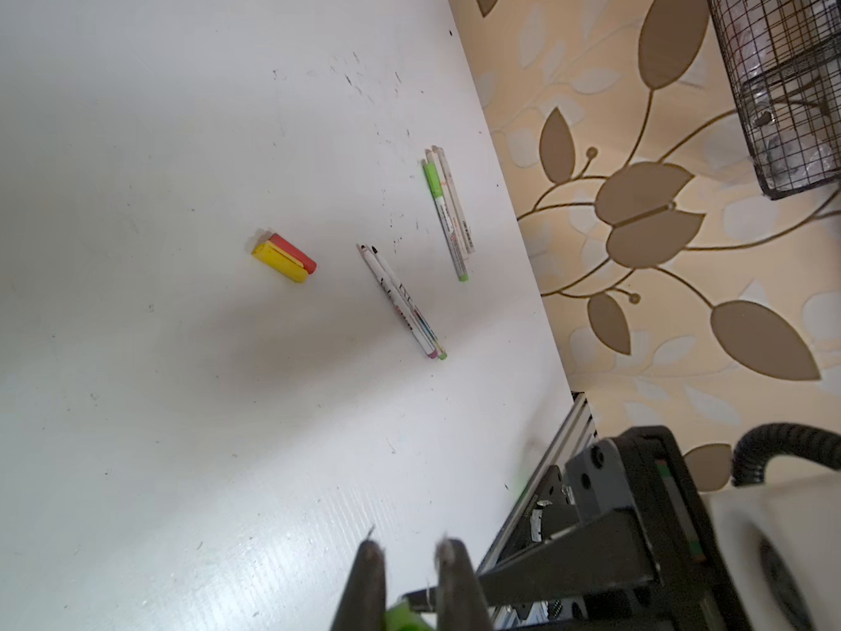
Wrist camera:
If we only count the gripper's forward direction, how far is the yellow cap at (276, 262) from the fingertips, in centimetres? No need to be exact.
=> 24 centimetres
Give the lateral move that would center the gripper on the yellow cap at (276, 262). I need it in centimetres. No need to be exact.
=> 10 centimetres to the left
